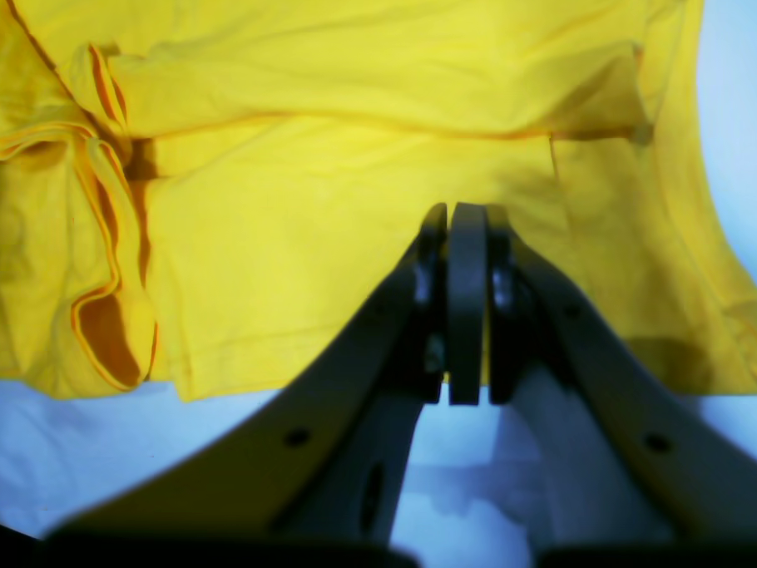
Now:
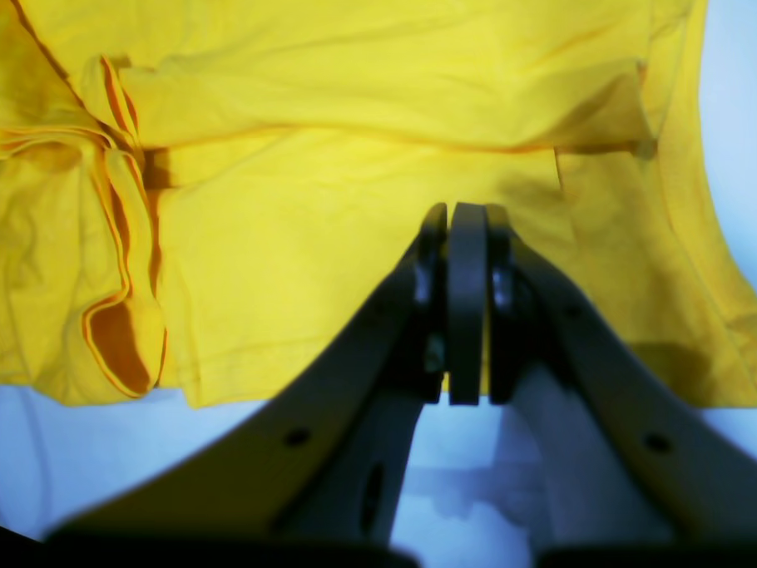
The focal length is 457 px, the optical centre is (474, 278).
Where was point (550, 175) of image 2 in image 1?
[544, 162]
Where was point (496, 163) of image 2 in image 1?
[490, 150]
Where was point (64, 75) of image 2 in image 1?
[52, 65]
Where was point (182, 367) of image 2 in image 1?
[173, 360]
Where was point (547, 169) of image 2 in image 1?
[542, 156]
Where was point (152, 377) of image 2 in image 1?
[143, 370]
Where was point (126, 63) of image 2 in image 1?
[114, 51]
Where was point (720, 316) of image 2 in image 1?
[716, 303]
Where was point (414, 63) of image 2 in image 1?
[407, 49]
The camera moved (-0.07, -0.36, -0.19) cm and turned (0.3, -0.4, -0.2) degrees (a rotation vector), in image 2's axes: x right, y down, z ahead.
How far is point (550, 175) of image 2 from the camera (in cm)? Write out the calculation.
Same point in image 1: (544, 162)
Lens distortion: small
With the camera's turn undone = (544, 162) rotated by (-0.3, 0.4, 0.2) degrees = (548, 165)
Disparity in y = 165 − 175 = -10 px
Pixels from centre = 165 − 278 = -113 px
Depth = (focal length × move down − pixels from centre × move ahead) ÷ disparity = (457 × (-0.36) − (-113) × (-0.19)) ÷ (-10) = (-164.52 − 21.47) ÷ (-10) = -185.99 ÷ (-10) = 18.6 cm
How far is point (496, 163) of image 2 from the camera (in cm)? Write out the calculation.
Same point in image 1: (490, 150)
Lens distortion: small
With the camera's turn undone = (490, 150) rotated by (-0.3, 0.4, 0.2) degrees = (494, 153)
Disparity in y = 153 − 163 = -10 px
Pixels from centre = 153 − 278 = -125 px
Depth = (focal length × move down − pixels from centre × move ahead) ÷ disparity = (457 × (-0.36) − (-125) × (-0.19)) ÷ (-10) = (-164.52 − 23.75) ÷ (-10) = -188.27 ÷ (-10) = 18.8 cm
